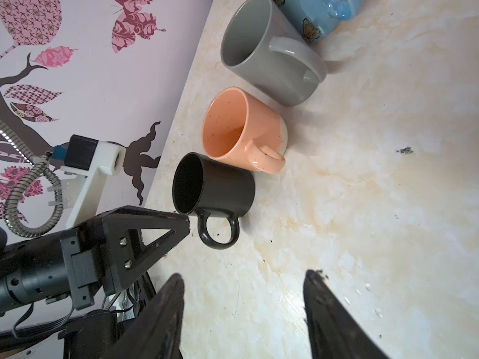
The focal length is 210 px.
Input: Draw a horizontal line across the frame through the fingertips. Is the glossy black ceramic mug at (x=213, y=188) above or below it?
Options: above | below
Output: above
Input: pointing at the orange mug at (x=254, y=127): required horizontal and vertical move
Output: Right 16 millimeters, up 10 millimeters.
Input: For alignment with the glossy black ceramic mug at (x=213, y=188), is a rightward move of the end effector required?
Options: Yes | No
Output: No
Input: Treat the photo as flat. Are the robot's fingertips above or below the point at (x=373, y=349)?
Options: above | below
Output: above
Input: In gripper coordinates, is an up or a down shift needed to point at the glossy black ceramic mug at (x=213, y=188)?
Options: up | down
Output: down
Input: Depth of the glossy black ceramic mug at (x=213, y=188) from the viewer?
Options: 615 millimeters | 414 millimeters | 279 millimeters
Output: 279 millimeters
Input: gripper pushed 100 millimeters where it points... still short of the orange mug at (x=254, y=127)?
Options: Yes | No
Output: Yes
